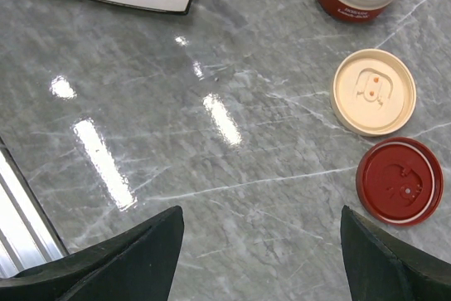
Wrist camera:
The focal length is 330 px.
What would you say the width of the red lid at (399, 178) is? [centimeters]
It measures about 12.0 centimeters.
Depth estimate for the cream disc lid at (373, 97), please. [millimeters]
The cream disc lid at (373, 97) sits about 444 millimeters away.
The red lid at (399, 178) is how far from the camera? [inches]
17.3 inches or so.
